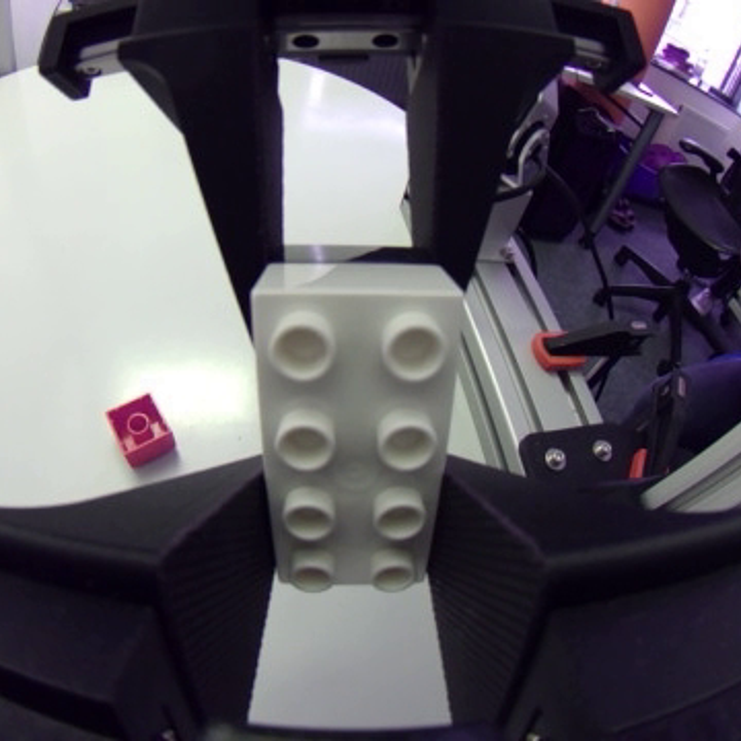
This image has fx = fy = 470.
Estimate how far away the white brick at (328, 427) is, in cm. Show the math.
Real size ~ 3.3 cm
Opposite edges: (262, 427), (449, 427)
Size in pixels = 449 - 262 = 187 px
Depth = focal length * real size / size in pixels = 470 * 3.3 / 187 = 8.3 cm
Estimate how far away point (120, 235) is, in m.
0.366
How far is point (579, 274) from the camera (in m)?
1.580
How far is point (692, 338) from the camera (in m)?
1.505
